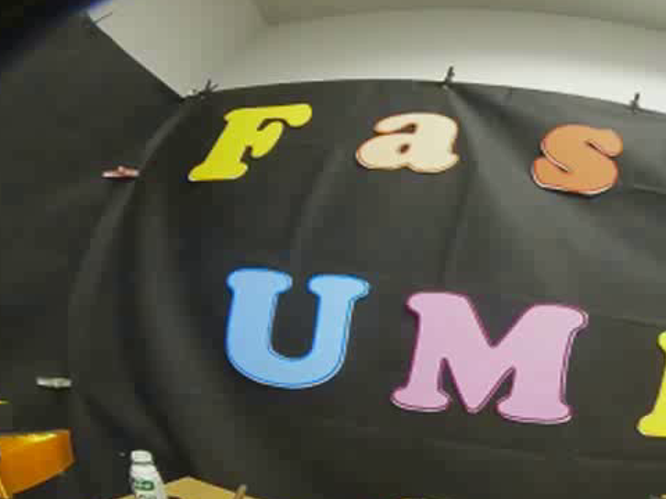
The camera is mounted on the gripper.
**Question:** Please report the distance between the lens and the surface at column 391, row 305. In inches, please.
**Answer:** 34.0 in or so.

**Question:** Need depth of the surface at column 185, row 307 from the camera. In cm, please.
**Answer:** Its depth is about 98.0 cm.

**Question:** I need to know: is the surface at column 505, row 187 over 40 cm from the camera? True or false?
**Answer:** true

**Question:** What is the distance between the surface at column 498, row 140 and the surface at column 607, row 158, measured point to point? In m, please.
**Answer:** Close to 0.250 m.

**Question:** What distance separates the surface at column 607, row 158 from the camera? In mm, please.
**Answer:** 782 mm or so.

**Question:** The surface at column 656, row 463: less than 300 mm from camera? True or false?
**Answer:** false

